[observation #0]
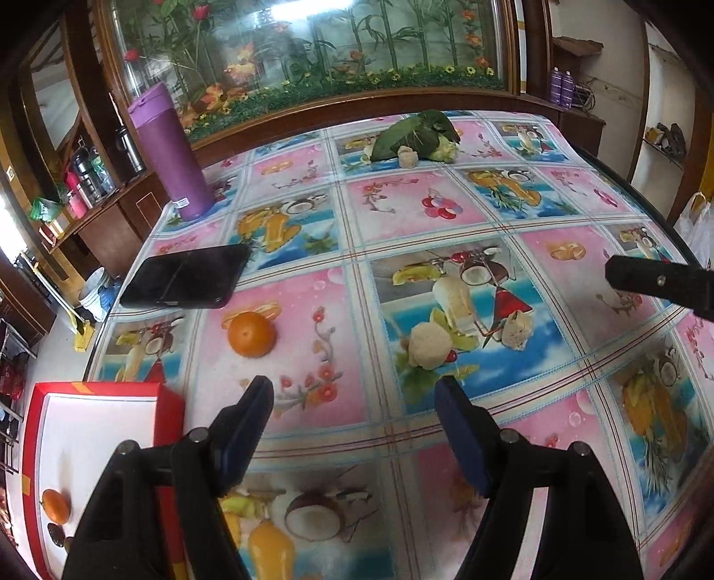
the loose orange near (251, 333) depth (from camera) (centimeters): 17.0
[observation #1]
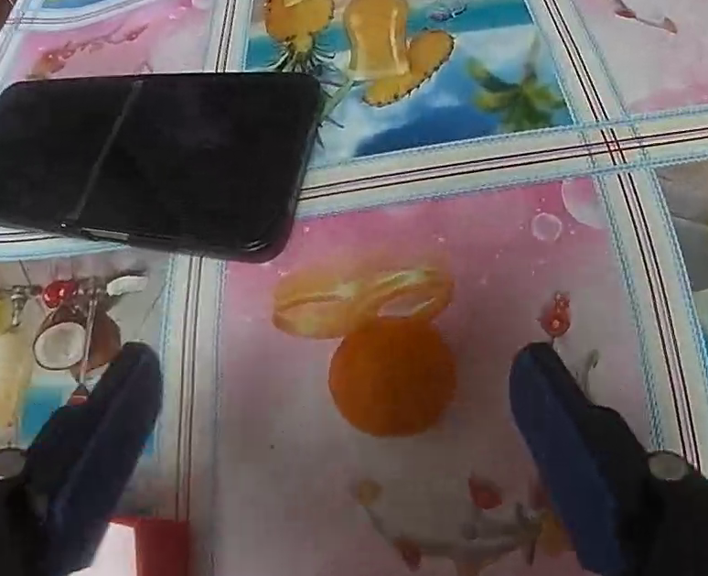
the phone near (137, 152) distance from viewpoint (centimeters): 19.7
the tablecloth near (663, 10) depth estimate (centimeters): 19.1
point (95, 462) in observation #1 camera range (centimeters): 8.3
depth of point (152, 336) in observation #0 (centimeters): 21.5
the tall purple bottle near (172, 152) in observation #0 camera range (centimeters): 26.9
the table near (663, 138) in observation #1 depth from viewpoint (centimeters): 16.9
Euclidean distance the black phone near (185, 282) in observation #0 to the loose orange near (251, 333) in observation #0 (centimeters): 12.5
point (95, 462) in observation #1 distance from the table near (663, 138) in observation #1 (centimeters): 19.0
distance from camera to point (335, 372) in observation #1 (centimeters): 15.9
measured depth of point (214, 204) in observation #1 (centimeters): 18.4
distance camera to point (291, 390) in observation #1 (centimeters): 16.3
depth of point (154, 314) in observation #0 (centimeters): 23.4
